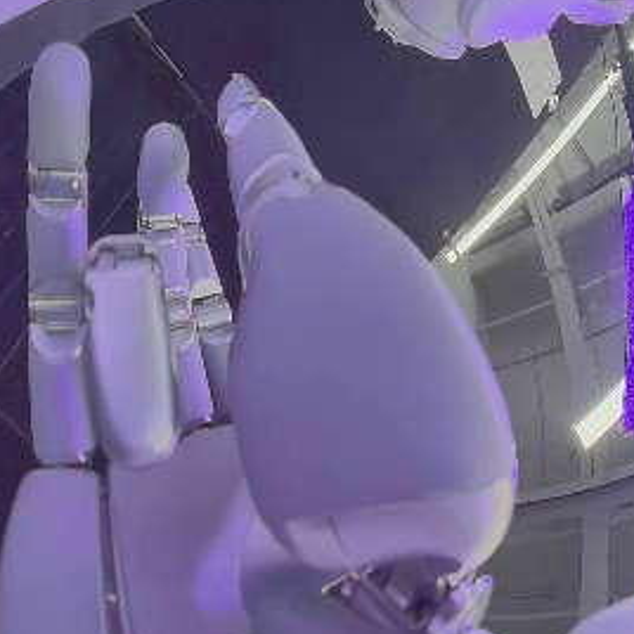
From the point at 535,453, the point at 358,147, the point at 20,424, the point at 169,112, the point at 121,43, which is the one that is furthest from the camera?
the point at 535,453

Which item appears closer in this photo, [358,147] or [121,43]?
[121,43]

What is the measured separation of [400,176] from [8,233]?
3.847 ft

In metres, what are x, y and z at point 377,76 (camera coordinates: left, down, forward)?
(-0.215, -0.612, 0.905)

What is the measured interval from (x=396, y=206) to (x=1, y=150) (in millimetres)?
1205

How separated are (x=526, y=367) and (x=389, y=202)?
2474 millimetres

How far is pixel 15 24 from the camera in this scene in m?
0.121

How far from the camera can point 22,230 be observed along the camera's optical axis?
0.478 m

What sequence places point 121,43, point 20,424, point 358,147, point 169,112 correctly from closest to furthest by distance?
point 20,424 → point 121,43 → point 169,112 → point 358,147

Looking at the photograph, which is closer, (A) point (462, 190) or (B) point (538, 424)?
(A) point (462, 190)

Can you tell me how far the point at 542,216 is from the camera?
2.570 meters

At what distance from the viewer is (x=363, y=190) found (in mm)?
1092

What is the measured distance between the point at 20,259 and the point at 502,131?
152.8 centimetres

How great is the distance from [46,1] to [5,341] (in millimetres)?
595

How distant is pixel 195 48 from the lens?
0.798 metres

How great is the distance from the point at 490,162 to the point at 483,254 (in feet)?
8.003

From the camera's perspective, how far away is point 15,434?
454mm

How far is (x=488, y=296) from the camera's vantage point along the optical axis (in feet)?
10.238

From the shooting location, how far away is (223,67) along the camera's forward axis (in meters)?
0.845

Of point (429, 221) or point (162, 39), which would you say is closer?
point (162, 39)

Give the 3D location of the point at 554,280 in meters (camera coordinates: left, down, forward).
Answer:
(-1.914, -0.135, 2.208)

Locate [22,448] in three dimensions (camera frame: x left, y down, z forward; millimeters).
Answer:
(574, 254, 464)

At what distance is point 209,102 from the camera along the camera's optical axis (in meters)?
0.889
